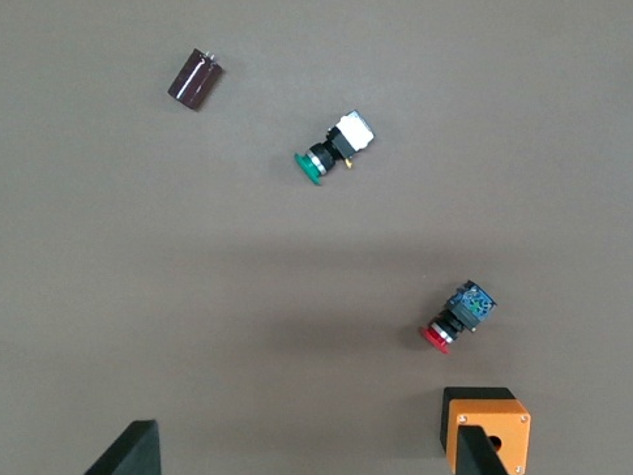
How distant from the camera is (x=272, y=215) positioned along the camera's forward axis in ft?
1.76

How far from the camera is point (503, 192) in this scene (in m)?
0.53

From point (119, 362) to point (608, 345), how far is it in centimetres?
55.0

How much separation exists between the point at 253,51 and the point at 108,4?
14.7 centimetres

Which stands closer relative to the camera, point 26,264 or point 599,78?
point 599,78

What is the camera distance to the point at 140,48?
516mm

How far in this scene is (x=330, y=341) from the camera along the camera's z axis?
1.828 ft

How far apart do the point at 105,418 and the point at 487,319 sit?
444mm

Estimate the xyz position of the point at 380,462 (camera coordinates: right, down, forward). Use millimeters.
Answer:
(75, 263, 577)

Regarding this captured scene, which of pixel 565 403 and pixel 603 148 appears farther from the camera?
pixel 565 403

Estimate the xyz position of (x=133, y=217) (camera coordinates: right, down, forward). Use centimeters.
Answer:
(-19.1, -2.1, 54.2)

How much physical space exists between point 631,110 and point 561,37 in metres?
0.11

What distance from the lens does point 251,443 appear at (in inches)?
22.72

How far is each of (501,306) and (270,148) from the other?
0.30 m

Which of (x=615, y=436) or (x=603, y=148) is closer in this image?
(x=603, y=148)

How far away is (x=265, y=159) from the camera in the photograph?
1.736 ft

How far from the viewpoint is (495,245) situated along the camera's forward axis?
0.54 m

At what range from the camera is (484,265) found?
0.54 metres

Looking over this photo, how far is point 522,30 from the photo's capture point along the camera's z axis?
0.50 meters

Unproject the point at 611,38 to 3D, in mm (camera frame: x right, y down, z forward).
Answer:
(302, -204, 501)

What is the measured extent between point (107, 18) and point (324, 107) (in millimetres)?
230
